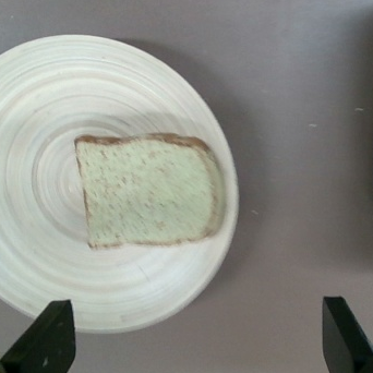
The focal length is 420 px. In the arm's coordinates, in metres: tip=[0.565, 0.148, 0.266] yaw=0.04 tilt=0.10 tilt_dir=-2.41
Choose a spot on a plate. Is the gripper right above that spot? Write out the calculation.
Plate: pixel (6, 205)
Going straight down, the gripper lands at: (231, 168)
Offset right in the image ≈ -0.243 m
Offset up in the image ≈ -0.045 m
Image right, in the arm's axes = (cos(yaw), sin(yaw)) = (cos(0.04), sin(0.04)) = (0.999, 0.040)
Image up, in the arm's axes = (-sin(yaw), cos(yaw)) = (-0.040, 0.999)
Move = offset right × image right + offset up × image up = -0.243 × (0.999, 0.040) + (-0.045) × (-0.040, 0.999) = (-0.241, -0.055) m
New position = tip + move = (0.565, 0.148) + (-0.241, -0.055) = (0.324, 0.093) m
Distance to move = √((-0.241)² + (-0.055)²) = 0.247 m
Lined up (within 0.02 m)? 0.247 ≥ 0.02, so no
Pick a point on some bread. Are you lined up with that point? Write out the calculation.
Bread: pixel (153, 191)
Going straight down, the gripper lands at: (231, 168)
Offset right in the image ≈ -0.078 m
Offset up in the image ≈ -0.024 m
Image right, in the arm's axes = (cos(yaw), sin(yaw)) = (cos(0.04), sin(0.04)) = (0.999, 0.040)
Image up, in the arm's axes = (-sin(yaw), cos(yaw)) = (-0.040, 0.999)
Move = offset right × image right + offset up × image up = -0.078 × (0.999, 0.040) + (-0.024) × (-0.040, 0.999) = (-0.077, -0.027) m
New position = tip + move = (0.565, 0.148) + (-0.077, -0.027) = (0.488, 0.121) m
Distance to move = √((-0.077)² + (-0.027)²) = 0.082 m
Lined up (within 0.02 m)? 0.082 ≥ 0.02, so no
